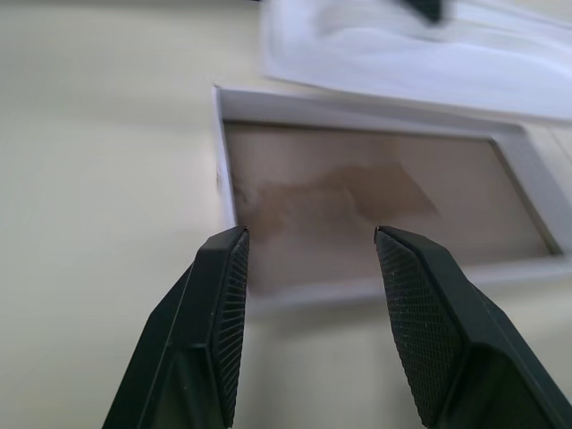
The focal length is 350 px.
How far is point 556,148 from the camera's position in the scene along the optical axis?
10.26 inches

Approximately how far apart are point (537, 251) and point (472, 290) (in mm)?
181

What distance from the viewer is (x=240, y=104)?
17.3 cm

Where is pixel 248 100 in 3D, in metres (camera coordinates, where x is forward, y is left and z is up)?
(0.172, 0.016, 0.056)

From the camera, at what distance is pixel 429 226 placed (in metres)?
0.192

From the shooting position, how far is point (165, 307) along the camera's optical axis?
65 mm

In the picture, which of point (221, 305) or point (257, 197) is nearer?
point (221, 305)

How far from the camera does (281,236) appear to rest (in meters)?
0.153

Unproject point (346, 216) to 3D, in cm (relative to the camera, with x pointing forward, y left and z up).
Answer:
(17.1, -3.1, -0.1)

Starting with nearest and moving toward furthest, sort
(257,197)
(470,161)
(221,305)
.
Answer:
1. (221,305)
2. (257,197)
3. (470,161)

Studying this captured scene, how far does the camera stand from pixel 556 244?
0.210 metres

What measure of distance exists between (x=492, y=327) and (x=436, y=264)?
0.052 feet

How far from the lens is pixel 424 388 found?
0.227ft

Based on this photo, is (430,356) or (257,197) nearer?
(430,356)

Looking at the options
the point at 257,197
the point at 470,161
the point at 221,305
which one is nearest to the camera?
the point at 221,305

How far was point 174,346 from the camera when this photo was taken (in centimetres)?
5.8

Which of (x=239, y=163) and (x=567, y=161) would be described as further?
(x=567, y=161)

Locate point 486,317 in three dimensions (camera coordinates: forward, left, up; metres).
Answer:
(0.060, -0.035, -0.018)

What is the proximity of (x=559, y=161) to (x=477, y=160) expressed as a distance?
0.257 ft

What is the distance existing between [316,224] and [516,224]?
13.4 cm

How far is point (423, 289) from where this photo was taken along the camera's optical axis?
0.070 meters

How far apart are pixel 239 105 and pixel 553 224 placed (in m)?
0.204

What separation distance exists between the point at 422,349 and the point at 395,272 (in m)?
0.021
